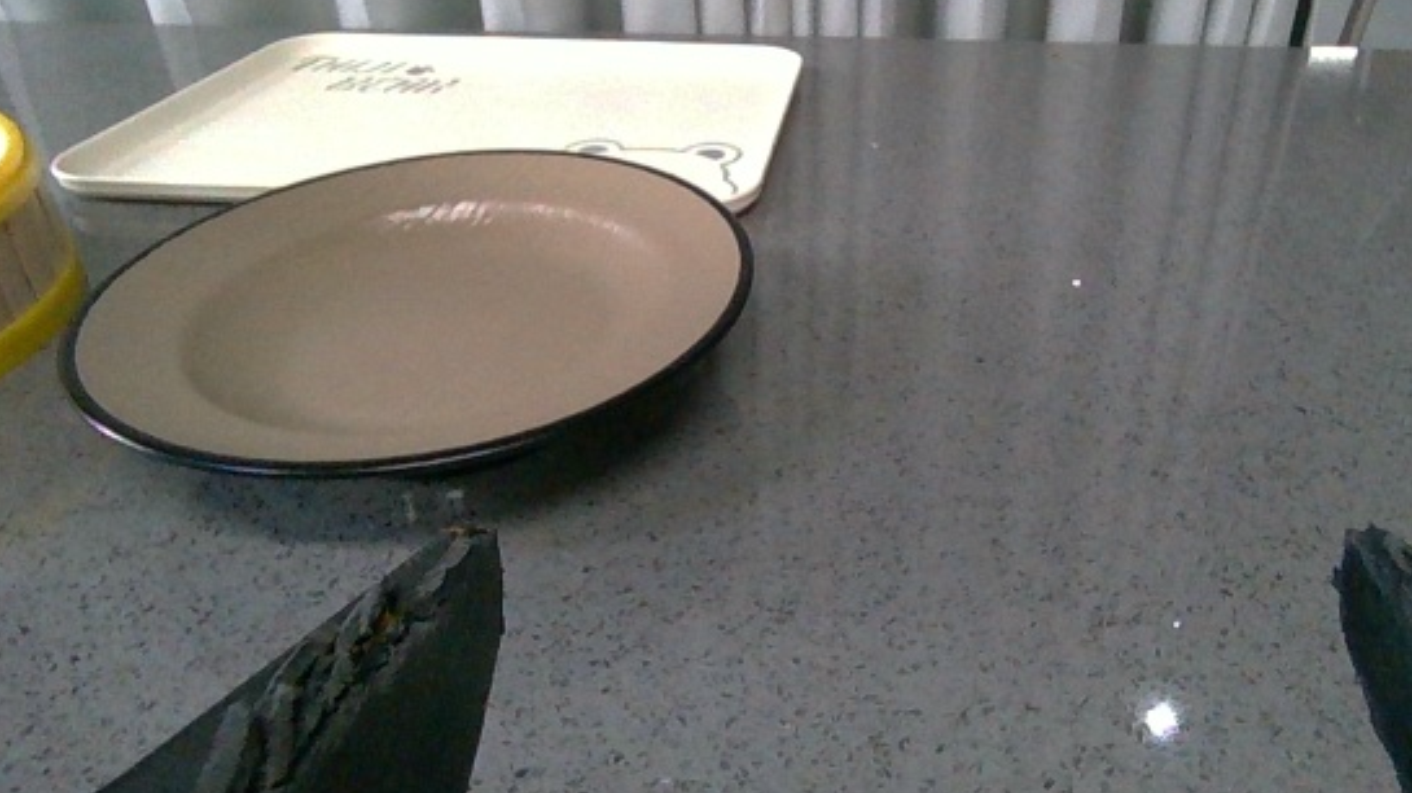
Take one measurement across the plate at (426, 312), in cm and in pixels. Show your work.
Real size ≈ 21.4 cm
Edge pixels: (61, 370), (749, 264)
Size in pixels = √((749 - 61)² + (370 - 264)²) = 696 px
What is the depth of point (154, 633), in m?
0.28
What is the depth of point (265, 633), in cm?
28.1
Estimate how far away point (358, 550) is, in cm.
30.9
